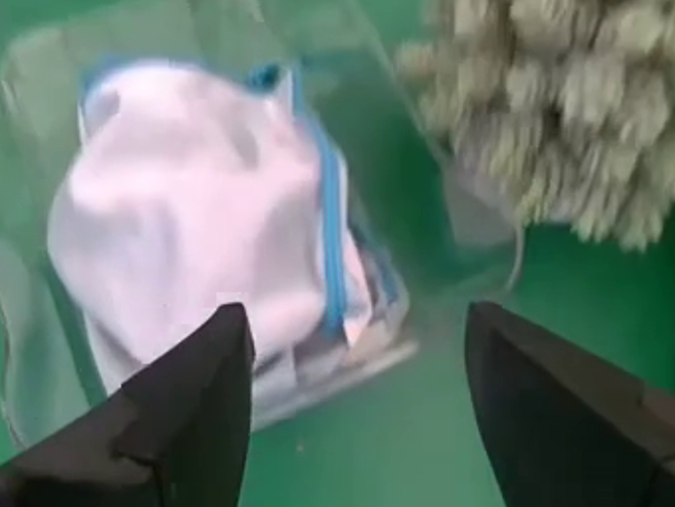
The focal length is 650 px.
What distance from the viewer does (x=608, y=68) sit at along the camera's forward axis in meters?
0.212

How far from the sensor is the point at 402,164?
32.9 cm

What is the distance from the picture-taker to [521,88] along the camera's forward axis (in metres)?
0.231

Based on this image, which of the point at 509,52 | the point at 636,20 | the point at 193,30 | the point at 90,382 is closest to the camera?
the point at 636,20

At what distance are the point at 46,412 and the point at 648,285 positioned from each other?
0.945ft

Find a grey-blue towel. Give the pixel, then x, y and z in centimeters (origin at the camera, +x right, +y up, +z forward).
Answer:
[191,219], at (-5.3, 1.2, 22.8)

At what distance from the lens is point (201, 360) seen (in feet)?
0.265

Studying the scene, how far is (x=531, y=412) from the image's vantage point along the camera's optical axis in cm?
8.3

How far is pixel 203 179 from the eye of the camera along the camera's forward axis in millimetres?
242

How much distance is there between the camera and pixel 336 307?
21.9cm

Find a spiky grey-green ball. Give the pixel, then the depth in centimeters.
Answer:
(632, 58), 21.7 centimeters

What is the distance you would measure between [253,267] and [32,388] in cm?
12.9

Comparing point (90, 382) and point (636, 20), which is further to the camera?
point (90, 382)

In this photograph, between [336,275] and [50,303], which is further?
[50,303]

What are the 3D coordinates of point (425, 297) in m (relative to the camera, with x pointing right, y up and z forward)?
(0.041, -0.021, 0.309)

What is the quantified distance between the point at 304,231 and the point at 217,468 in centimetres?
14.9

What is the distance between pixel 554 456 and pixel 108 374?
8.13 inches

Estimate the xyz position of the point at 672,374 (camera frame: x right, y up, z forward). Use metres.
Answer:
(0.156, -0.057, 0.312)

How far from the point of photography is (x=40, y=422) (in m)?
0.269
